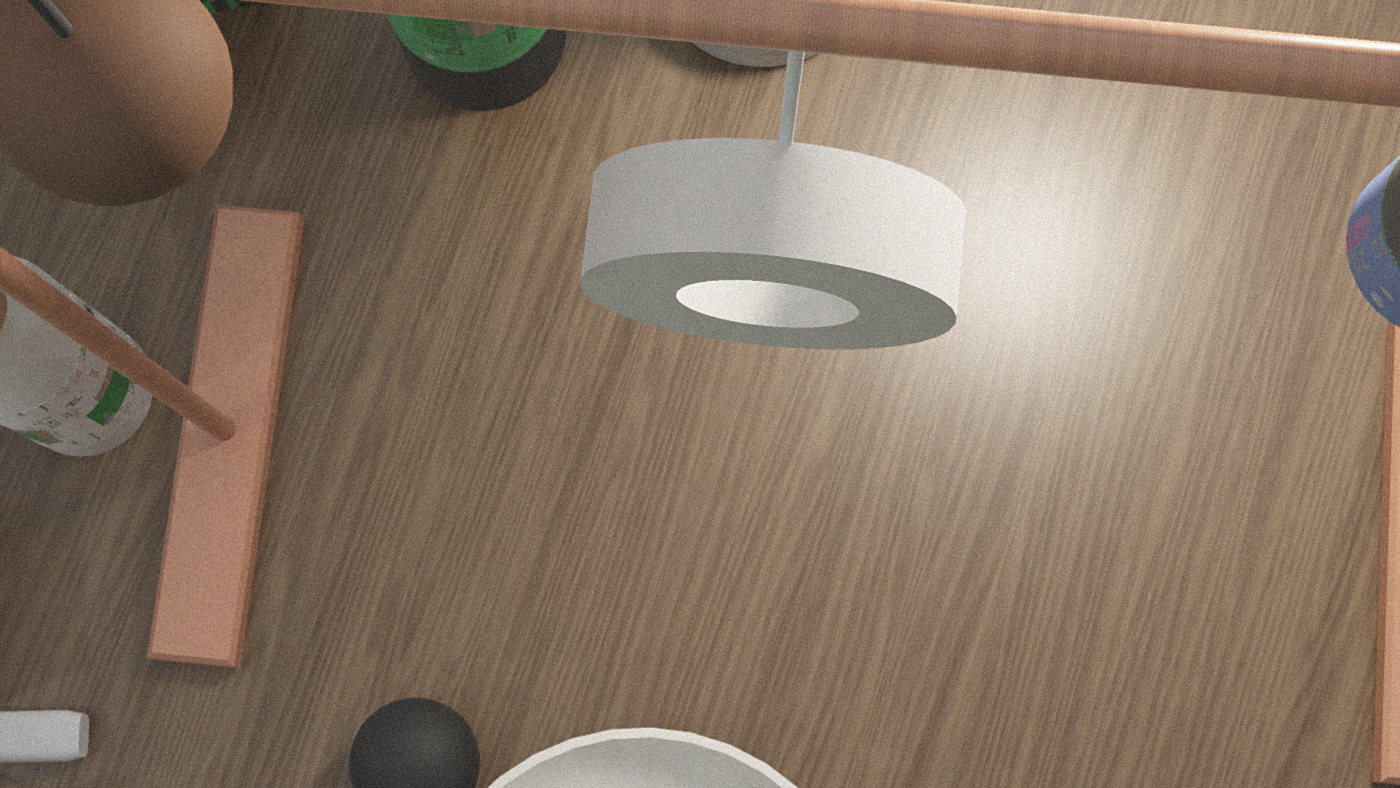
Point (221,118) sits 31.3 cm from the camera.
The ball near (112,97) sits 29.6 cm from the camera.
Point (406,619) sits 67.3 cm from the camera.
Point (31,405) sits 60.4 cm from the camera.
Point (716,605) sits 67.4 cm from the camera.
